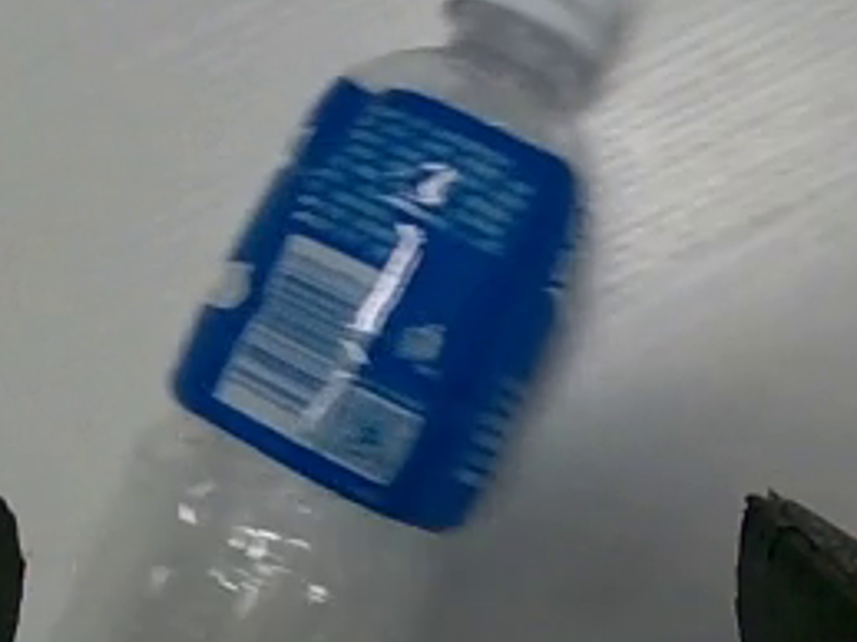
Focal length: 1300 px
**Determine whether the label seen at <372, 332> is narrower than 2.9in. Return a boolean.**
True

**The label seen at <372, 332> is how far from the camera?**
225mm.

